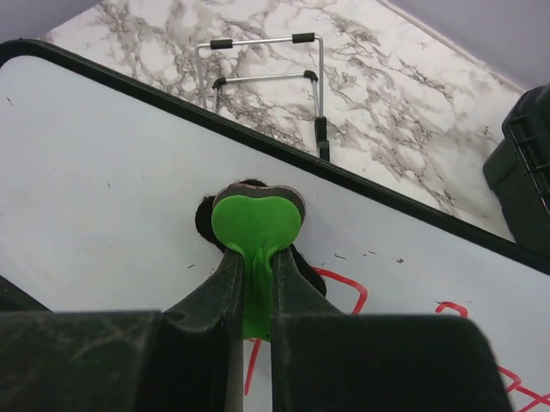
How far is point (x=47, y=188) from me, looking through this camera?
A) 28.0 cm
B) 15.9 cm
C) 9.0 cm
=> B
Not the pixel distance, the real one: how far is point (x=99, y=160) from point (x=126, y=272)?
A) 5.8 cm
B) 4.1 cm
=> A
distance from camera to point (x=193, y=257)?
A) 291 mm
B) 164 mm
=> B
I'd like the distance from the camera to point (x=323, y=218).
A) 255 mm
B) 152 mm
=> B
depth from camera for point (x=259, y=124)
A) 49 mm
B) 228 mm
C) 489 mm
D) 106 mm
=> C
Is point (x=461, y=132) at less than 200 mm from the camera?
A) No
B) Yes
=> A
